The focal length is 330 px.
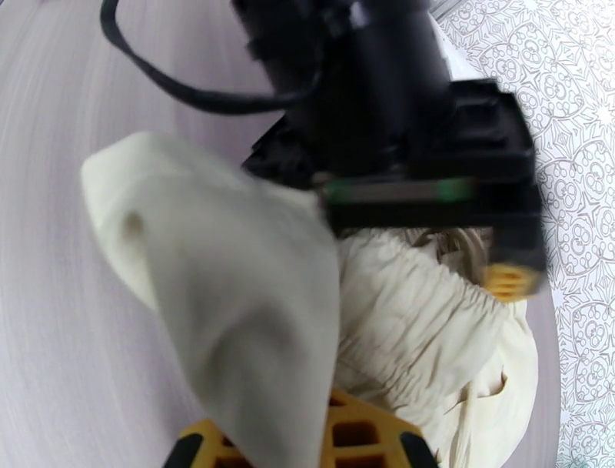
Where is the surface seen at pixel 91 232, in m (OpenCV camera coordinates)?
(-0.101, -0.002, 0.126)

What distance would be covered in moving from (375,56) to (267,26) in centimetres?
2.8

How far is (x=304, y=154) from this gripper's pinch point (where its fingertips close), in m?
0.077

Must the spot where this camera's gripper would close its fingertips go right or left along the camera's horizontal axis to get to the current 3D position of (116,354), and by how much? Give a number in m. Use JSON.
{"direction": "left", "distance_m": 0.086}

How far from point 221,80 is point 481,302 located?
0.195 metres

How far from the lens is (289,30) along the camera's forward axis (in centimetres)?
6.6

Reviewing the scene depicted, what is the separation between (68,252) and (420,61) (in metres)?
0.156

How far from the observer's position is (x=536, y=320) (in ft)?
1.086

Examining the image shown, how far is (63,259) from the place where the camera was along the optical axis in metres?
0.115

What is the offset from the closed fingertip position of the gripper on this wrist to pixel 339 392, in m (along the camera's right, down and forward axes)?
(0.007, -0.007, -0.009)

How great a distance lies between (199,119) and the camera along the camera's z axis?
17.2 cm

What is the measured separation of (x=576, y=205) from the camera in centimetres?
37.8

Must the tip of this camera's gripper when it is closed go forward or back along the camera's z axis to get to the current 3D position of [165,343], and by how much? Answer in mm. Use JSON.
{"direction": "forward", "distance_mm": 40}

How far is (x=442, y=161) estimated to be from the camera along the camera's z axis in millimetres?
74

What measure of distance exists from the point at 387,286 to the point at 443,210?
0.041 metres

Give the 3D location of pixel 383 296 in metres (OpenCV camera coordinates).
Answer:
(0.027, 0.021, 0.113)

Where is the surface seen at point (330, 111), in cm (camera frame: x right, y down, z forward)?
(0.6, -3.4, 8.2)

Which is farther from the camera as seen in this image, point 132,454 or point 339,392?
point 132,454

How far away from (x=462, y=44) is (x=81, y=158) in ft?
2.192

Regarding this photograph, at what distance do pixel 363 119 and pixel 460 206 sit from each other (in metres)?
0.035

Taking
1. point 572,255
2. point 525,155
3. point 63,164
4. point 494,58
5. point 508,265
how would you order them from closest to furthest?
point 525,155
point 508,265
point 63,164
point 572,255
point 494,58

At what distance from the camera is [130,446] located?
10.4 cm

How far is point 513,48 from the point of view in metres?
0.413

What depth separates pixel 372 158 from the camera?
0.281 feet

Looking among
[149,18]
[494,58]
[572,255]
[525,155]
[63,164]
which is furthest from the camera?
[494,58]

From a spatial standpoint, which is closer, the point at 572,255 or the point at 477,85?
the point at 477,85

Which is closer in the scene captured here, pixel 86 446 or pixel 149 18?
pixel 86 446
